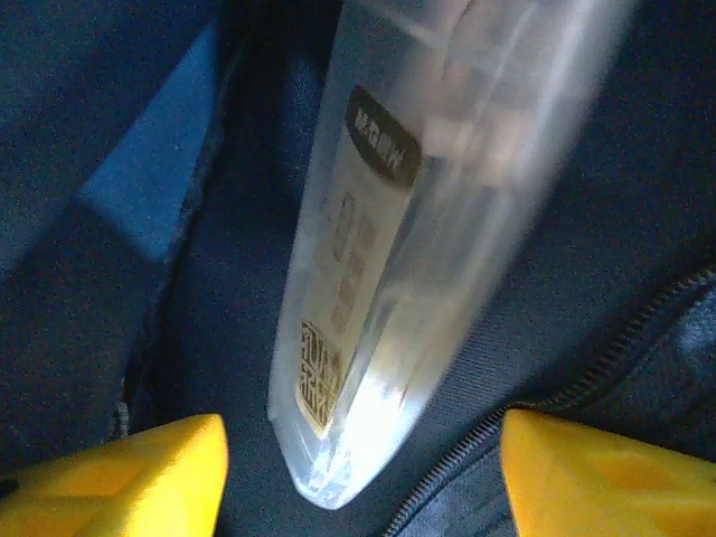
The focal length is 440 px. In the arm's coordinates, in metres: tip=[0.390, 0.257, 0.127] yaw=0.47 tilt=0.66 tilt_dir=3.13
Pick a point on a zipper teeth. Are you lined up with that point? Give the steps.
Zipper teeth: pixel (461, 452)
Spot straight below the gripper: (394, 411)
Gap right in the picture ≈ 0.015 m
Gap up in the picture ≈ -0.008 m
Picture right, in the arm's axes = (cos(yaw), sin(yaw)) = (cos(0.47), sin(0.47)) = (0.892, 0.453)
Picture up, in the arm's axes = (-sin(yaw), cos(yaw)) = (-0.453, 0.892)
Move = gap right × picture right + gap up × picture up = 0.015 × (0.892, 0.453) + (-0.008) × (-0.453, 0.892) = (0.017, 0.000) m
Goal = tip + move = (0.390, 0.257) + (0.017, 0.000) = (0.407, 0.257) m
Length of the move = √(0.017² + 0.000²) = 0.017 m
Lined up (within 0.02 m)? 0.017 < 0.02, so yes
